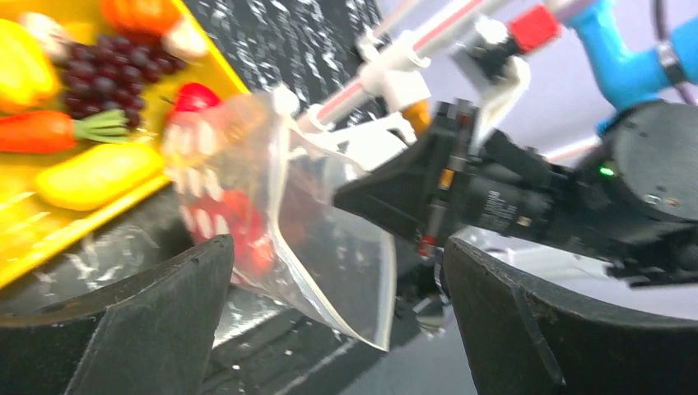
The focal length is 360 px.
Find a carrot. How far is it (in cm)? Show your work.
Pixel: (37, 132)
Edge pixels: (63, 113), (64, 149)
Size in pixels = √((64 - 63)² + (149 - 113)²) = 36 px
Real size ≈ 3.7 cm
Distance from the camera = focal length × real size / size in pixels = 360 × 3.7 / 36 = 37.0 cm
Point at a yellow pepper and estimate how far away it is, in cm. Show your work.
Pixel: (86, 181)
Edge pixels: (88, 150), (111, 200)
Size in pixels = √((111 - 88)² + (200 - 150)²) = 55 px
Real size ≈ 6.0 cm
Distance from the camera = focal length × real size / size in pixels = 360 × 6.0 / 55 = 39.3 cm
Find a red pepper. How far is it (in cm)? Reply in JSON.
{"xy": [195, 99], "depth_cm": 44.1}
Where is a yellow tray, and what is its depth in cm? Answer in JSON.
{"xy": [42, 228], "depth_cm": 36.9}
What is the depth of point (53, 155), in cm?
39.2
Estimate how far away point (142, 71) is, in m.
0.44
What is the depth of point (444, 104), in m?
0.25
